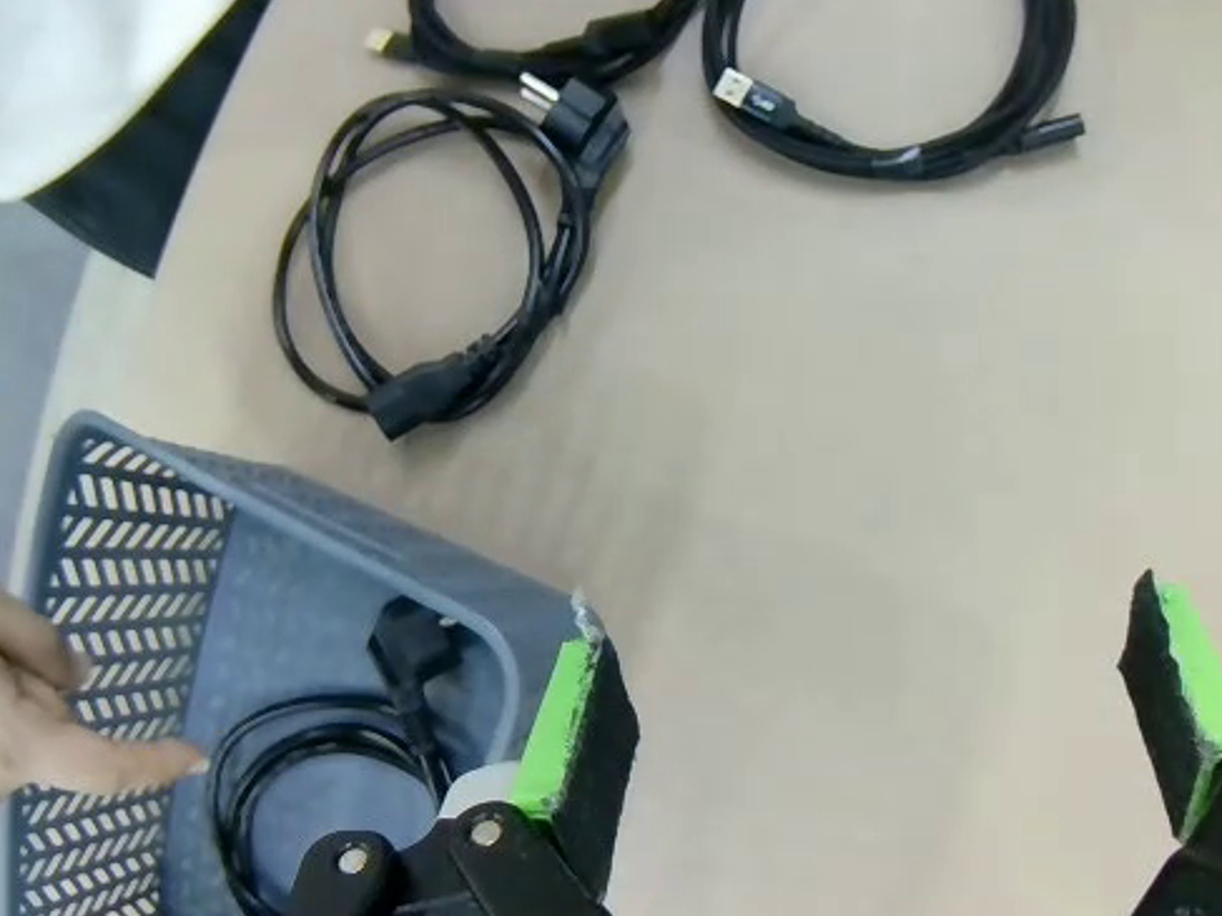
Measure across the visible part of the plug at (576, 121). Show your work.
True size ≈ 3.1 cm
Opposite edges: (553, 137), (614, 96)
Size in pixels = √((614 - 553)² + (137 - 96)²) = 73 px
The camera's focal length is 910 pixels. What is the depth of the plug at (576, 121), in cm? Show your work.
Distance from the camera = focal length · true size / size in pixels = 910 · 3.1 / 73 = 38.6 cm
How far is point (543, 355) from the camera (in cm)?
39.1
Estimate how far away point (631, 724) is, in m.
0.139
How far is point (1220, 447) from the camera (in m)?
0.346
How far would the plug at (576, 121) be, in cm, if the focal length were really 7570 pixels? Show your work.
Distance from the camera = focal length · true size / size in pixels = 7570 · 3.1 / 73 = 321.5 cm
